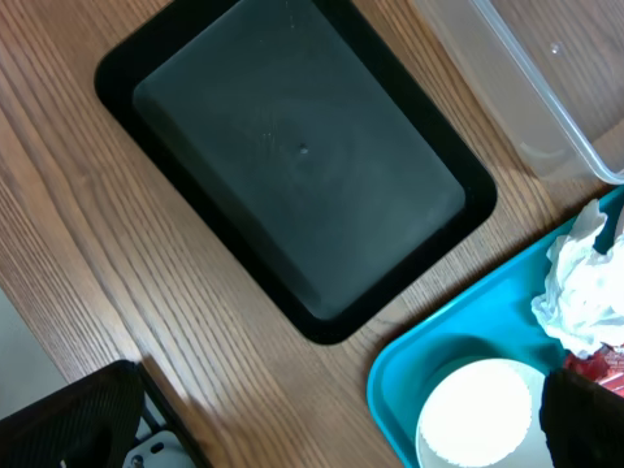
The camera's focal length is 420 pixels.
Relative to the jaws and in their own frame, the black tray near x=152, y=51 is 15.5 cm left, 5.7 cm up and 29.9 cm forward.
